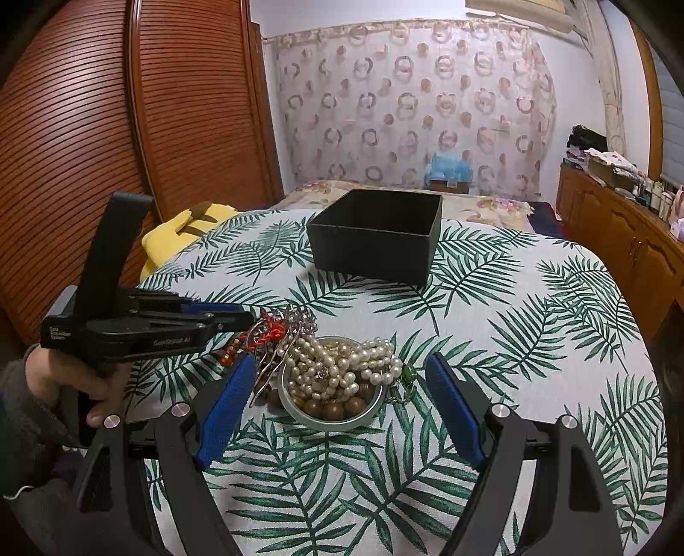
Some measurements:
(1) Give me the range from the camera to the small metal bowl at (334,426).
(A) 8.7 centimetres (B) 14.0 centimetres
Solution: B
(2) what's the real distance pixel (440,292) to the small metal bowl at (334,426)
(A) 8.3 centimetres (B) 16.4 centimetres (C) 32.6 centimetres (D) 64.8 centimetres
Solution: B
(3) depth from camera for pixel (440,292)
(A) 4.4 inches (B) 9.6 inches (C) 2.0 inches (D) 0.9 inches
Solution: B
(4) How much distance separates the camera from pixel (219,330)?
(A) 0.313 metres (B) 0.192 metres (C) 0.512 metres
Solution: B
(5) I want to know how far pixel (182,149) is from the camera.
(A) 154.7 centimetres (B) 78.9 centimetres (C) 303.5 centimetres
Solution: B
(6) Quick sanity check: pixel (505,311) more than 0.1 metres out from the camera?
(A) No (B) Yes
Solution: B
